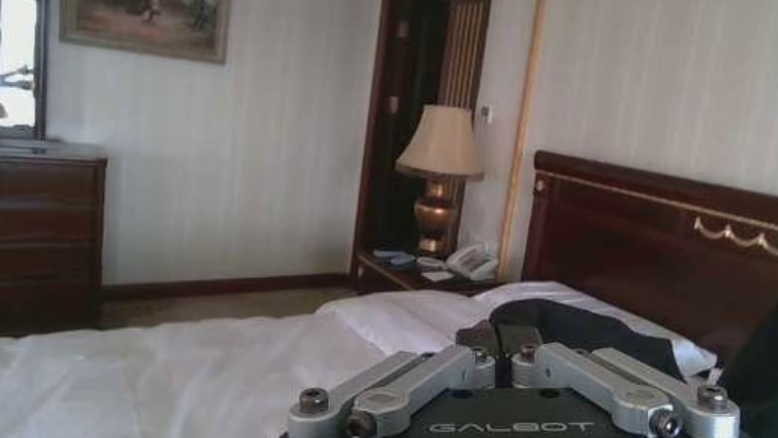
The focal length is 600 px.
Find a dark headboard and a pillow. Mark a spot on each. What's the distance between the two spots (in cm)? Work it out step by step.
Dark headboard: at (695, 256), depth: about 201.0 cm
Pillow: at (695, 359), depth: about 187.5 cm
Offset across the image: about 31.7 cm
Depth offset = 201.0 - 187.5 = 13.5 cm
Straight-line distance = sqrt(offset across the image^2 + depth offset^2) = sqrt(31.7^2 + 13.5^2) = 34.5 cm
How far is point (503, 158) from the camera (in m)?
2.875
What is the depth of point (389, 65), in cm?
384.8
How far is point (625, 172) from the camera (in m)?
2.219
